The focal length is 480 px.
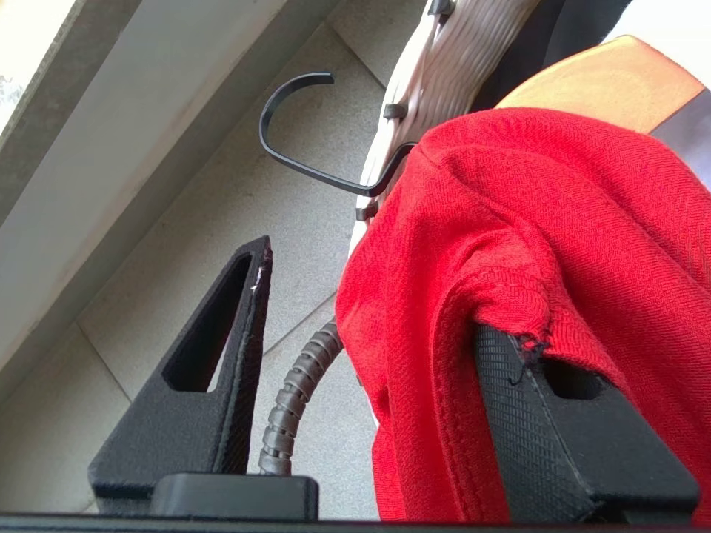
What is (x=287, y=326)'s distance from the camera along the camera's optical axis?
61.0 centimetres

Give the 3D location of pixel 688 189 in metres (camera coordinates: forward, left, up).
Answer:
(0.109, -0.072, 0.017)

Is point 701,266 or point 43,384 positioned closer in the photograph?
point 701,266

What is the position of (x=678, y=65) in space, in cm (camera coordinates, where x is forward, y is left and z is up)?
(15.0, -9.6, 6.0)

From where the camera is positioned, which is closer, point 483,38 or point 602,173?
point 602,173

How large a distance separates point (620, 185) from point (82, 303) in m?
0.769

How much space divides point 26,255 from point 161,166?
17.5 cm

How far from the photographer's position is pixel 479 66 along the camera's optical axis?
22.3 cm

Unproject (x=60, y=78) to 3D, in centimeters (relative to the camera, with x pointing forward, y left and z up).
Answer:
(34.2, 21.9, 14.0)

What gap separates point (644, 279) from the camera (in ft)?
0.321

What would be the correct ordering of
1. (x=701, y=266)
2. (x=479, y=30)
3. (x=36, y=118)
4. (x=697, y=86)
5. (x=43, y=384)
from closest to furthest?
1. (x=701, y=266)
2. (x=697, y=86)
3. (x=479, y=30)
4. (x=36, y=118)
5. (x=43, y=384)

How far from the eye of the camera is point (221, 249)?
0.626 meters

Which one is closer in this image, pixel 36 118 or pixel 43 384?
pixel 36 118

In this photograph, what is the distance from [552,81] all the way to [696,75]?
39 mm

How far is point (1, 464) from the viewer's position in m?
0.863

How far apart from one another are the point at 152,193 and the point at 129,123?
0.494 ft

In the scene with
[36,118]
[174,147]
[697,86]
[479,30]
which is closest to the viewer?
[697,86]

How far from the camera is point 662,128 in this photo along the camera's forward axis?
159mm

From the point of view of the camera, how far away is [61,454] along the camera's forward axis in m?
0.805

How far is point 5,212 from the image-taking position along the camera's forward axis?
16.40 inches

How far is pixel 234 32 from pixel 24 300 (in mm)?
424

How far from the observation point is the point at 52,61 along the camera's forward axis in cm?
32.6

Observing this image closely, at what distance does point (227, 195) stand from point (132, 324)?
26.3cm
